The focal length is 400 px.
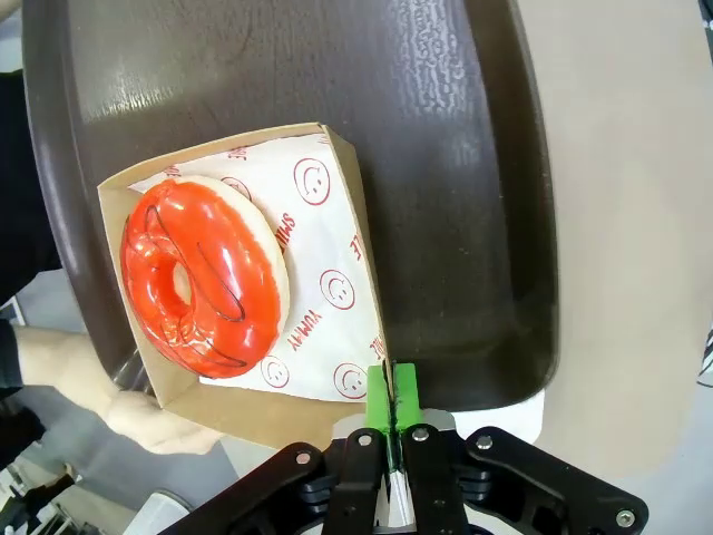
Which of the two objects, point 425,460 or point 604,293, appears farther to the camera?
point 604,293

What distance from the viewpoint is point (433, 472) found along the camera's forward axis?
0.087m

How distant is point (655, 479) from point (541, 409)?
0.323 m

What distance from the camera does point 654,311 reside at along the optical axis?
0.380 metres

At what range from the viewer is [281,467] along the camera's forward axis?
0.096 m

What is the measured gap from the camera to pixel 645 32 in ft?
0.914

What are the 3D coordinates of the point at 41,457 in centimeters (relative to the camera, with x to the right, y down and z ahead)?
(-343.4, 202.7, 311.7)

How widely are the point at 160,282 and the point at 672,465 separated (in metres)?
0.729

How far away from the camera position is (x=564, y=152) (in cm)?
35.0

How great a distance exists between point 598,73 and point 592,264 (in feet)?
0.659

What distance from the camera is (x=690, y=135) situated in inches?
11.91

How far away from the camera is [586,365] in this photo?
0.424 m

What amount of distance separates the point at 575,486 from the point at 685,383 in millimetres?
519

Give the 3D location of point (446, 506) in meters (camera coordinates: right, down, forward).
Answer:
(0.019, 0.050, 0.075)

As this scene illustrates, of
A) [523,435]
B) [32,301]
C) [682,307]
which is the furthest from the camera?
[32,301]

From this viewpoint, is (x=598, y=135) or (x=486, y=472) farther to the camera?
(x=598, y=135)

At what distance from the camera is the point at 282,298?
15.2 centimetres
